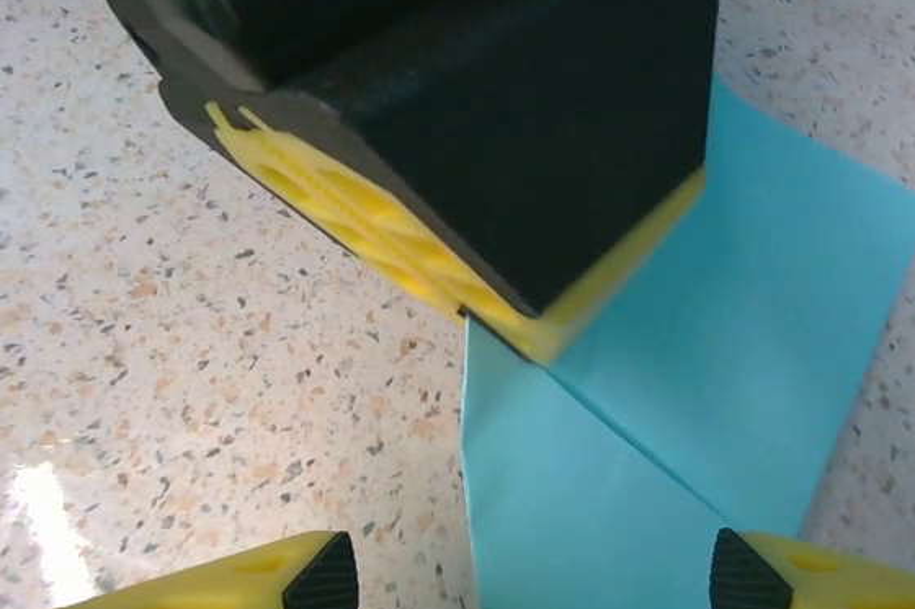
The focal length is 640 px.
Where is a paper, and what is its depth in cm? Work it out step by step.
Location: (688, 418)
Edges: (469, 337), (814, 486)
Apparent size = √((814 - 469)² + (486 - 337)²) = 376 px
Real size ≈ 8.9 cm
Depth = focal length × real size / apparent size = 640 × 8.9 / 376 = 15.1 cm
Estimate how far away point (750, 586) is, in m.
0.079
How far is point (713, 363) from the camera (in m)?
0.159
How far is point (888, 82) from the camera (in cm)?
20.0
